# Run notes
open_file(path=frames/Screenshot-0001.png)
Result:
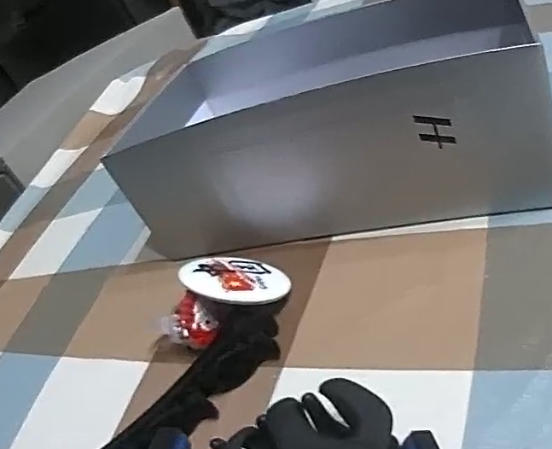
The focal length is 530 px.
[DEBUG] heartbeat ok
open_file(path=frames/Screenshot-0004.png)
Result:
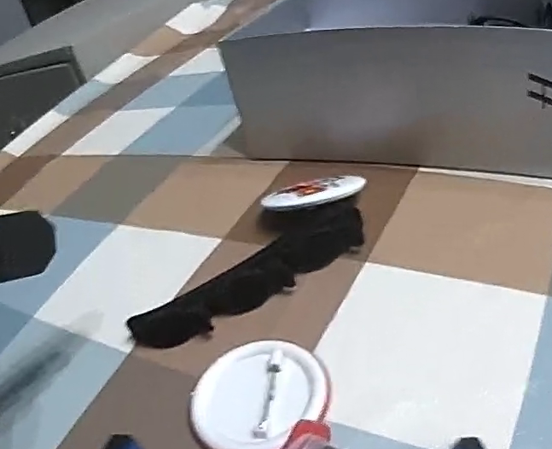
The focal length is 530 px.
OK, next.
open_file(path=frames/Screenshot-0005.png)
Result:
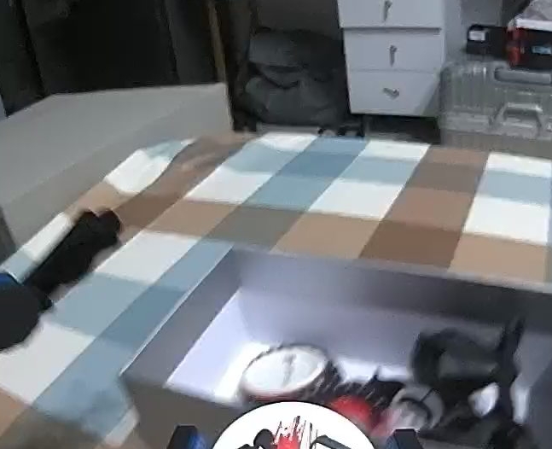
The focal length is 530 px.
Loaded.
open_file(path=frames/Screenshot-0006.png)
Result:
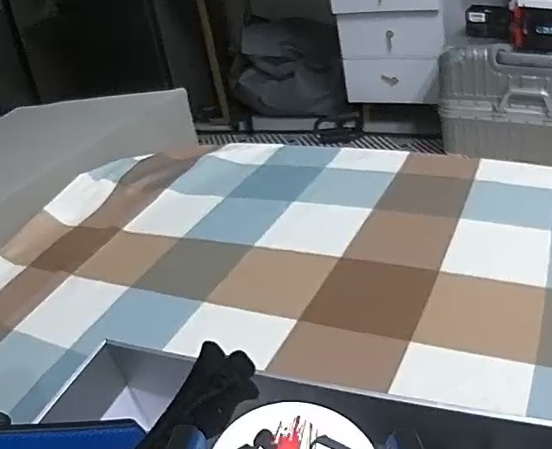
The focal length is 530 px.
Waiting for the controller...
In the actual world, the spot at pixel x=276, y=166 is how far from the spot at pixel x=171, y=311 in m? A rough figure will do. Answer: Around 0.20 m.
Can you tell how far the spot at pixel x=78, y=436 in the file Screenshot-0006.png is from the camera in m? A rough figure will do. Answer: Estimated at 0.13 m.
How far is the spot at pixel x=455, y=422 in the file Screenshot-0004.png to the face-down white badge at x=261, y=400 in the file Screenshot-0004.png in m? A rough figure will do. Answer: 0.05 m
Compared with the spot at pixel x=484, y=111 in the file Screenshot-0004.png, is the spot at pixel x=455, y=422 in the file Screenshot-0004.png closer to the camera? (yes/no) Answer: Yes
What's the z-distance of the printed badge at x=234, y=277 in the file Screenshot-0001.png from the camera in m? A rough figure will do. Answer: It's 0.19 m away.
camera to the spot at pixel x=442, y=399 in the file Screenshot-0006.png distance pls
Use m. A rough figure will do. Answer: Approximately 0.22 m.
